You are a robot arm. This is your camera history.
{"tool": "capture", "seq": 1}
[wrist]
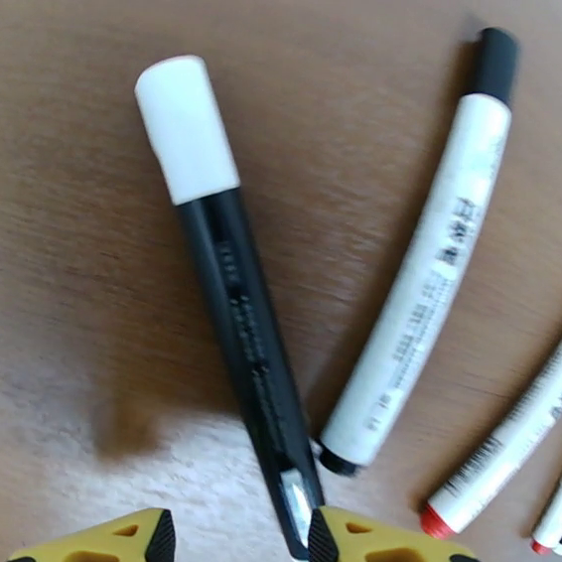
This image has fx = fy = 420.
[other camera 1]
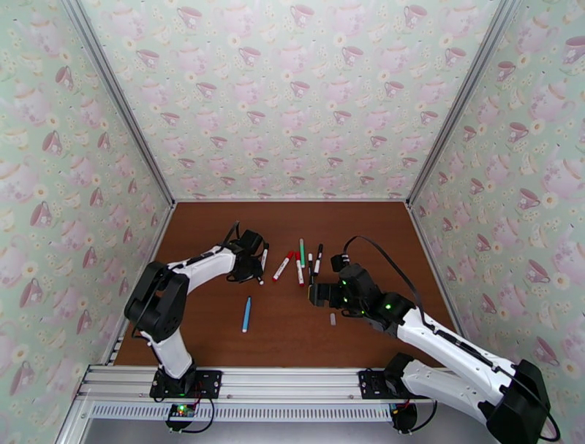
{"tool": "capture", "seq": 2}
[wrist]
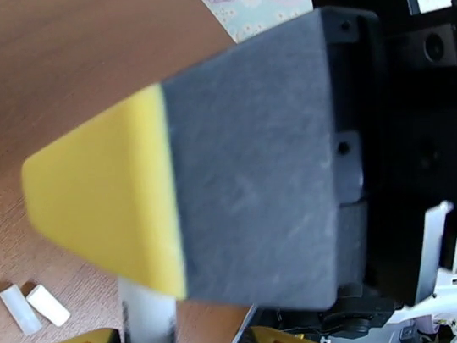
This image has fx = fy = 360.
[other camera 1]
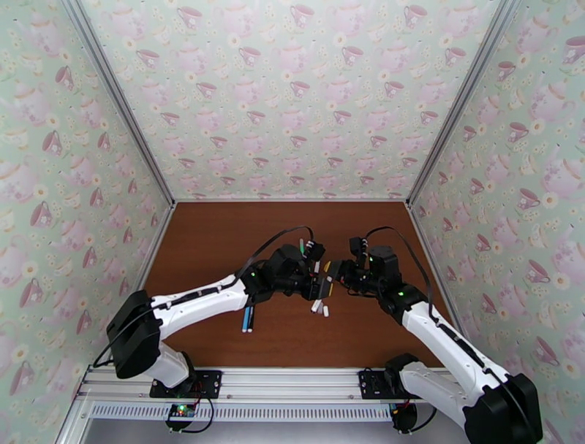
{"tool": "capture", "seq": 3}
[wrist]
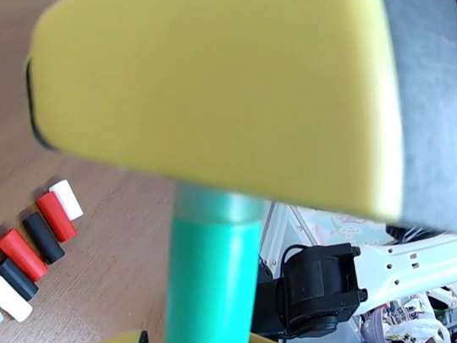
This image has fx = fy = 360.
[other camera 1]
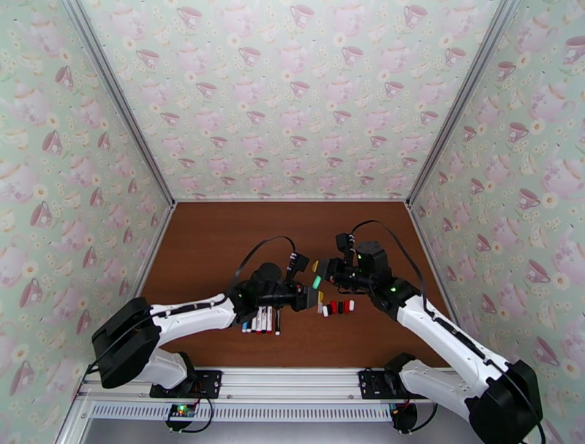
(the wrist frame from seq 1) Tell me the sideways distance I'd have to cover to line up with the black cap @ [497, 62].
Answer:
0.073m right.
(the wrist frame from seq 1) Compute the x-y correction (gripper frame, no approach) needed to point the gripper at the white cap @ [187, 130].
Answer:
0.014m left, then 0.081m up.
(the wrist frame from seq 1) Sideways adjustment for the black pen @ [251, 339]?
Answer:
0.001m left.
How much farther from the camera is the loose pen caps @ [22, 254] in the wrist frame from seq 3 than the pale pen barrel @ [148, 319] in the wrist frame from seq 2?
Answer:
0.144m.
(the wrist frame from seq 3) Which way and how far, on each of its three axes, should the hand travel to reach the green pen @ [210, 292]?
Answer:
0.001m right, then 0.045m up, then 0.022m back.
